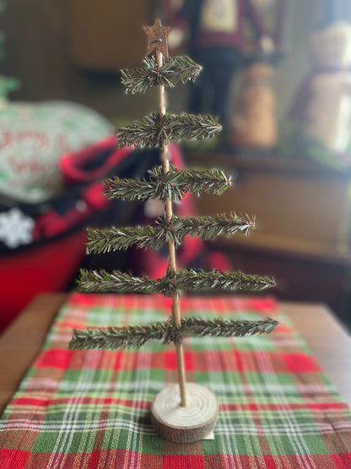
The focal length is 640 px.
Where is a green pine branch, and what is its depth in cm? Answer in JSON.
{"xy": [168, 333], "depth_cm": 71.3}
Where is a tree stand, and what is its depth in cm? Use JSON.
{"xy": [185, 415], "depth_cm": 73.5}
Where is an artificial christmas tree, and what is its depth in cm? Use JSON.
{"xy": [171, 230], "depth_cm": 67.7}
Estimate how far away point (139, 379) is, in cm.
85.4
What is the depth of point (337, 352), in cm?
95.8
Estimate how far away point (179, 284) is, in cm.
69.4
